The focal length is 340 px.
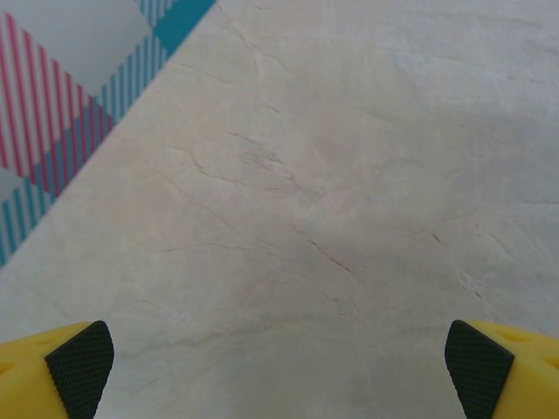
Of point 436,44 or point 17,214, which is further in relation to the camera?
point 17,214

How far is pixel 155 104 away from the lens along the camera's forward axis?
9.77 inches

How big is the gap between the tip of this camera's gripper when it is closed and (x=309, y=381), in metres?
0.060

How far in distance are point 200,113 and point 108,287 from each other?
12.3 centimetres

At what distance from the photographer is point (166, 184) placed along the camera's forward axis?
21.0 cm

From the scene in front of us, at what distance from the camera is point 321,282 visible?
0.514ft

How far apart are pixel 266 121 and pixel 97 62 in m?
0.177

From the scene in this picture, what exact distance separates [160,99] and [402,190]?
0.181 meters

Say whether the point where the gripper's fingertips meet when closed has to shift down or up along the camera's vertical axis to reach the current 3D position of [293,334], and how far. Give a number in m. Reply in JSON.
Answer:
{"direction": "down", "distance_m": 0.019}

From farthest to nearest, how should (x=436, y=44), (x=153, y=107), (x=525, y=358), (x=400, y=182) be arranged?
(x=153, y=107), (x=436, y=44), (x=400, y=182), (x=525, y=358)

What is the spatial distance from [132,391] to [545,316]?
0.579 feet

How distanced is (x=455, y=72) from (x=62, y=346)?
8.36 inches

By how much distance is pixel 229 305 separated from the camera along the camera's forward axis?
0.164 metres

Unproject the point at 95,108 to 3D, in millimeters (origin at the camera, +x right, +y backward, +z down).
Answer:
(-157, -299, -90)

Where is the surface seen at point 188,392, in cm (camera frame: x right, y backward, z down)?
(-3.8, -15.1, 8.1)

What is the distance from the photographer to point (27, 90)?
0.247 m

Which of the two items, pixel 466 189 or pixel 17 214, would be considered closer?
pixel 466 189

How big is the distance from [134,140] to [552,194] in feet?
0.782

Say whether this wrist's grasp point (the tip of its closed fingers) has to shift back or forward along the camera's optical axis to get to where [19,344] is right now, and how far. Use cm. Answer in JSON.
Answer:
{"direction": "back", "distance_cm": 1.7}

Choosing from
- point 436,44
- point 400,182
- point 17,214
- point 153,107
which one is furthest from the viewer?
point 17,214

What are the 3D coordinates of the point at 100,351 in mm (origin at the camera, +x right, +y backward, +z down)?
(-45, -88, 36)

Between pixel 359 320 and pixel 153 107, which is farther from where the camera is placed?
pixel 153 107

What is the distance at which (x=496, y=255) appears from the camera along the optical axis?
0.141 m

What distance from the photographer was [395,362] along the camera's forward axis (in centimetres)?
13.4

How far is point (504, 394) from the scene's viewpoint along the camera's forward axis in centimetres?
7.0

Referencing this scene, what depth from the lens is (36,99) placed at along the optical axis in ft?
0.834

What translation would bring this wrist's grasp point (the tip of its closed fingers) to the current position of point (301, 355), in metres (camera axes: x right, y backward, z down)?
(0.011, -0.052, 0.027)
